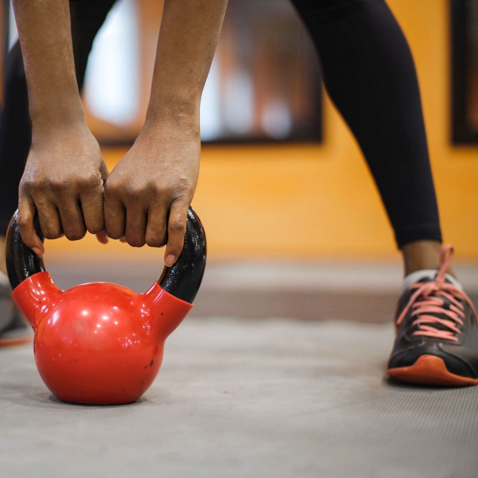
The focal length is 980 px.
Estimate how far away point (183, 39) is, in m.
0.901
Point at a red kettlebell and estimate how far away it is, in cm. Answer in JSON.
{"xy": [102, 322], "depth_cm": 90.1}
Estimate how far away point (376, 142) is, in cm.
111.7
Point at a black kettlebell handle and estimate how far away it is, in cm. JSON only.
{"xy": [168, 280], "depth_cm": 91.7}
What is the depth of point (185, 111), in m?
0.910
